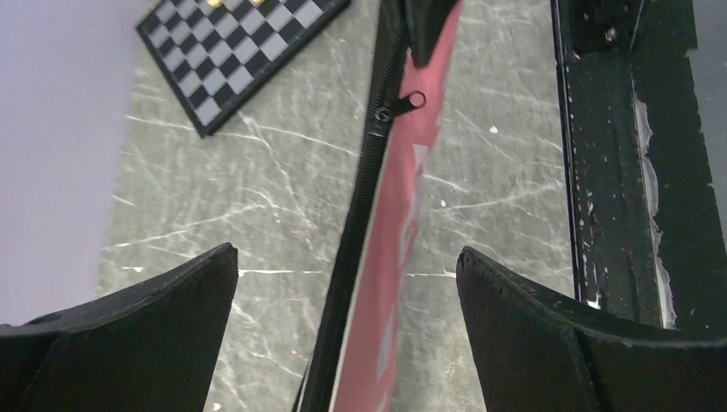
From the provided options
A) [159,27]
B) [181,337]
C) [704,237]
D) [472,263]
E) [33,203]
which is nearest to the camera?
[181,337]

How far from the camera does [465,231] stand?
1.408ft

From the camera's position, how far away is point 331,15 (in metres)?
0.544

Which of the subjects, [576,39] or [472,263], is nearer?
[472,263]

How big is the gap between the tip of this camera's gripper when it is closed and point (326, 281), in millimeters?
335

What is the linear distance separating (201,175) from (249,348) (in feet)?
0.902

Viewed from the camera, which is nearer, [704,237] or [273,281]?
[704,237]

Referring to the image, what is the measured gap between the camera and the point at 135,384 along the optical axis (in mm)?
81

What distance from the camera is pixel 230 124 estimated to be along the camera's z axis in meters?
0.583

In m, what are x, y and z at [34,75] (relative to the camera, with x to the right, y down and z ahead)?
(-0.483, -0.195, 0.540)

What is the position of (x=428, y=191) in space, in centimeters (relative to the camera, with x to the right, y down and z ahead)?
(8.0, -2.0, 45.4)

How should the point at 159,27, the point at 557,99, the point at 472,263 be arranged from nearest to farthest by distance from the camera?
the point at 472,263, the point at 557,99, the point at 159,27

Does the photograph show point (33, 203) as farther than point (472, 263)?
Yes

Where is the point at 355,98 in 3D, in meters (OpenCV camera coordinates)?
(-0.010, -0.153, 0.517)

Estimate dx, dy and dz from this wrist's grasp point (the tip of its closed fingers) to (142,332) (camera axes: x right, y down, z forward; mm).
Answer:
(-44, 11, -65)

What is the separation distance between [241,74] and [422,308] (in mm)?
437

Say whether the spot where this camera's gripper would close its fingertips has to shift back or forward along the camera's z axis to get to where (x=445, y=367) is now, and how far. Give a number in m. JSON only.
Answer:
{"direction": "forward", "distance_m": 0.256}

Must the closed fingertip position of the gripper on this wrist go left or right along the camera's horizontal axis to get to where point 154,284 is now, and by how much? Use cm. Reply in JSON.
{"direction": "left", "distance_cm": 5.0}

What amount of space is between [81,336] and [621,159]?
1.522 feet

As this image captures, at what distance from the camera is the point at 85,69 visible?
0.606 metres

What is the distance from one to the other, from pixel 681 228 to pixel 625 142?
101 mm

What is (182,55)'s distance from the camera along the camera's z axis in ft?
2.056

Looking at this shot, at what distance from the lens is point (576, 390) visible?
6.6 cm

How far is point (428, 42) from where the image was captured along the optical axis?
18.9 centimetres

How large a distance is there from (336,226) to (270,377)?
0.211 meters

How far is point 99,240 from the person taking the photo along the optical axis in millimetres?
621

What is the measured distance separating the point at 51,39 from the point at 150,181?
0.826ft
